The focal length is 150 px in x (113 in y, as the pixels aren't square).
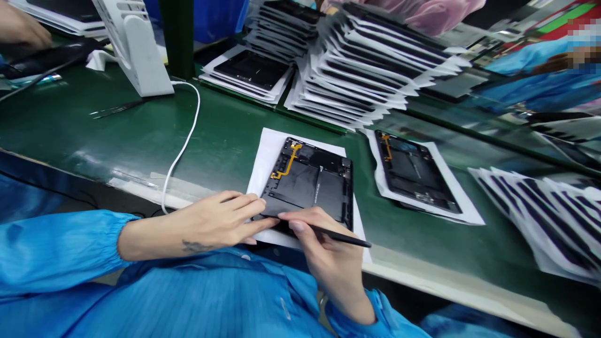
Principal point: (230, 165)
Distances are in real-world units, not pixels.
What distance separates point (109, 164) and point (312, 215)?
287 millimetres

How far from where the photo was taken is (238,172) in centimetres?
25.3

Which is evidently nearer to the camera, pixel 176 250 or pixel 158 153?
pixel 176 250

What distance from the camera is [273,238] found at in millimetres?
205

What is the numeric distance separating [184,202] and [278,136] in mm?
252

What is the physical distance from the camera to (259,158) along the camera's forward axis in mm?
277

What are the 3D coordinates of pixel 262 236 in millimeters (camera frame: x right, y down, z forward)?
(43, 128, 203)

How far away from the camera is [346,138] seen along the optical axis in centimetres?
38.7

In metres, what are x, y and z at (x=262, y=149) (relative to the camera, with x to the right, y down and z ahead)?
(0.062, -0.042, 0.292)

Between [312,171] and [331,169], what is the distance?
4.7 cm

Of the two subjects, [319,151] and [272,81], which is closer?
[319,151]

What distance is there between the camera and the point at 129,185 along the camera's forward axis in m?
0.207

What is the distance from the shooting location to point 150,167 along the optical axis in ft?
0.748

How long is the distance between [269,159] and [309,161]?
8.6cm

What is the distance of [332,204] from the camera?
25.3 centimetres

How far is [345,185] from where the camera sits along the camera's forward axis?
0.927 ft

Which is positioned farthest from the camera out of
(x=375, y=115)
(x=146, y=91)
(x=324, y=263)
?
(x=375, y=115)

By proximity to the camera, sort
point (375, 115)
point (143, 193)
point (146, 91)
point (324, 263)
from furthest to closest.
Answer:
point (375, 115) > point (146, 91) > point (143, 193) > point (324, 263)

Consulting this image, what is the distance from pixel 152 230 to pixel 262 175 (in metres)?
0.183

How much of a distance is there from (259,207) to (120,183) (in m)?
0.192

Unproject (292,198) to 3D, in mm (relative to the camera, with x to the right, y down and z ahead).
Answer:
(101, 72, 243)

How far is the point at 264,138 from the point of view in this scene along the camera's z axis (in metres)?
0.312

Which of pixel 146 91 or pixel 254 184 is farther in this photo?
pixel 146 91
